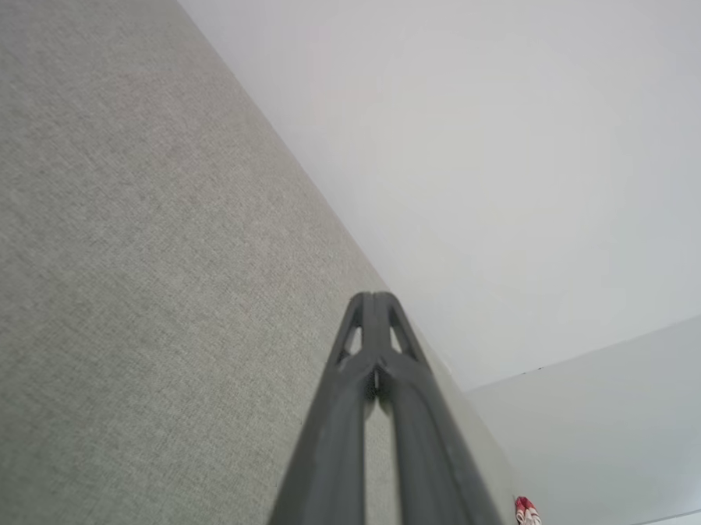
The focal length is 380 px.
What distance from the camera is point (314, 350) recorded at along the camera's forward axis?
0.933 ft

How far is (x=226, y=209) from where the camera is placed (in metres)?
0.270

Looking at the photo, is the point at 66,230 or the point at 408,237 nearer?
the point at 66,230

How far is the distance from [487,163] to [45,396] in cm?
57.4

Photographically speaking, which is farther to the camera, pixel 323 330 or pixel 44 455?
pixel 323 330

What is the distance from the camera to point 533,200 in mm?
599

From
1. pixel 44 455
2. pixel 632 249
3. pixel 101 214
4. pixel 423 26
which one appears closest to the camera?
pixel 44 455

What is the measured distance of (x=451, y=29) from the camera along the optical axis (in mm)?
475

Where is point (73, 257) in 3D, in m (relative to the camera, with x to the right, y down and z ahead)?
(-0.121, -0.002, 0.172)

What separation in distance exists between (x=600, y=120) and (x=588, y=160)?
61 millimetres

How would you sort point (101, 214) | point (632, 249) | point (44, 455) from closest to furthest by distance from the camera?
point (44, 455) < point (101, 214) < point (632, 249)

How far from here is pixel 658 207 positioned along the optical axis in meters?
0.580

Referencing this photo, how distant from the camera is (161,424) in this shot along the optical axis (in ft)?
0.577

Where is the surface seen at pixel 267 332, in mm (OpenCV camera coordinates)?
(-54, 45, 250)

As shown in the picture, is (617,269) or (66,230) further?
(617,269)

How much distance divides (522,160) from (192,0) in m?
0.507

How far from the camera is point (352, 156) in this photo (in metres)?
0.595

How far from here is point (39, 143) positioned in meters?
0.180

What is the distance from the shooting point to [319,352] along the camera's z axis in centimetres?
28.8

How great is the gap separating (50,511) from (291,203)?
27.0 centimetres

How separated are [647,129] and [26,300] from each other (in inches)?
27.08

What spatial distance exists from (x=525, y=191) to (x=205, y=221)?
0.514 meters

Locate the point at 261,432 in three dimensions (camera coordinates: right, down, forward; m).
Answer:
(-0.049, 0.093, 0.217)
